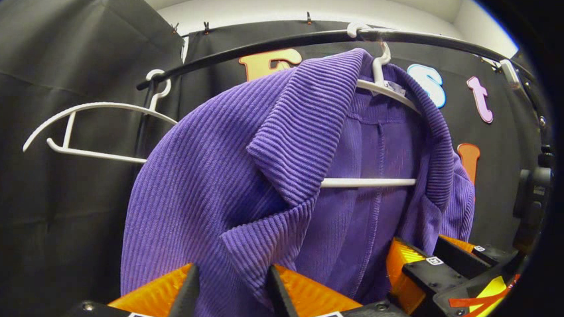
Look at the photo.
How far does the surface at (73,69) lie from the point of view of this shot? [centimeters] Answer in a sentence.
The estimated depth of the surface at (73,69) from the camera is 30.5 cm.
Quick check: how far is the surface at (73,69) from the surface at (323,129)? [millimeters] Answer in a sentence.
The surface at (73,69) and the surface at (323,129) are 641 mm apart.
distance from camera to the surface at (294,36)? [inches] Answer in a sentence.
Measured from the camera, the surface at (294,36) is 8.5 in away.
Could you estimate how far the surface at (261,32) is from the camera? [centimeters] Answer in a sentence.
The surface at (261,32) appears at a camera distance of 85.3 cm.
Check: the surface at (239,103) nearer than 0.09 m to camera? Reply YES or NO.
NO
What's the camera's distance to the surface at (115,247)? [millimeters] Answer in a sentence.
The range from the camera to the surface at (115,247) is 461 mm.
